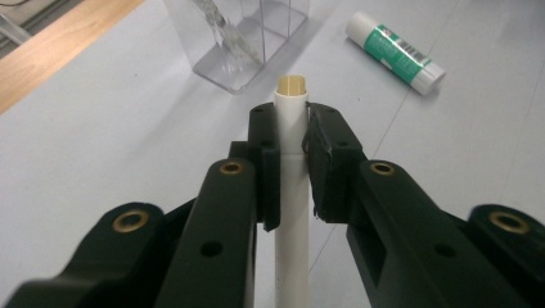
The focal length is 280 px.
1. If only the left half of the picture were kept, would the green-and-white glue stick at column 420, row 73 be cropped out?
[a] yes [b] no
[a]
2. Which way would a fan aimed from the green-and-white glue stick at column 420, row 73 at the white stick at column 289, row 95 push the air, left or right as seen by the camera?
[a] right [b] left
[b]
